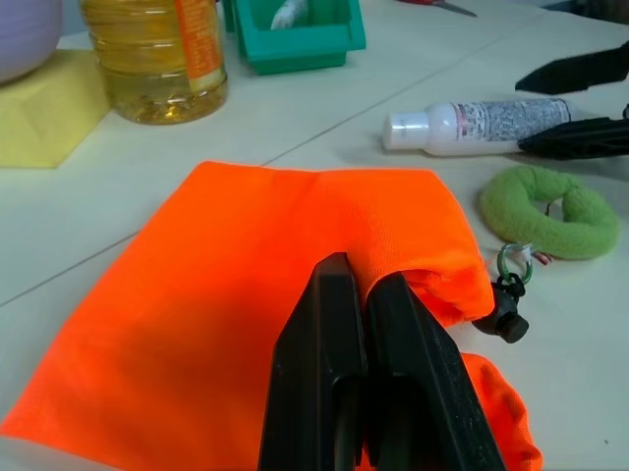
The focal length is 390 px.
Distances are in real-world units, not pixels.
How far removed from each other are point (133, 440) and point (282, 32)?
345 millimetres

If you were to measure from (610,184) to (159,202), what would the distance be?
0.30m

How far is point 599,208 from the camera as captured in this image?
21.1 centimetres

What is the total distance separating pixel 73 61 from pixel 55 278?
0.588 ft

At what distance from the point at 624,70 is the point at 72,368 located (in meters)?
0.38

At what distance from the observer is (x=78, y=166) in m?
0.27

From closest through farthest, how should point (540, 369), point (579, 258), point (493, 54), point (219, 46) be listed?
point (540, 369)
point (579, 258)
point (219, 46)
point (493, 54)

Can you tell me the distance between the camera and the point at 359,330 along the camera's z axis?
0.07m

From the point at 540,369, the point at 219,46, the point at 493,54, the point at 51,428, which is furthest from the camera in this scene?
the point at 493,54

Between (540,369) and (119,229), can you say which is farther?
(119,229)

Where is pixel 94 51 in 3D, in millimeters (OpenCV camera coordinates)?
(-165, -140, 289)

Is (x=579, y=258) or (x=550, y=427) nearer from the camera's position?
(x=550, y=427)

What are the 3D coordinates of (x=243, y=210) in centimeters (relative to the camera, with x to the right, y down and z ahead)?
(-3.5, -1.3, 19.5)

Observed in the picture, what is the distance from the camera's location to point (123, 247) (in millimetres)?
210

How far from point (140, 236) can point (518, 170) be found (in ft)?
0.72

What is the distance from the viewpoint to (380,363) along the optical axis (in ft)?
0.20

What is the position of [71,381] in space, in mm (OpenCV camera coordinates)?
(-86, 52, 136)

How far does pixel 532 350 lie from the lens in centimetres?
16.6

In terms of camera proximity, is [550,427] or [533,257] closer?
[550,427]

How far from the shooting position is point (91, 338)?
0.15 metres

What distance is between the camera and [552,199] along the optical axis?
0.749 ft

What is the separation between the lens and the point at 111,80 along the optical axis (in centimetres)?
29.5

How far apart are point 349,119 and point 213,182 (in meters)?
0.15
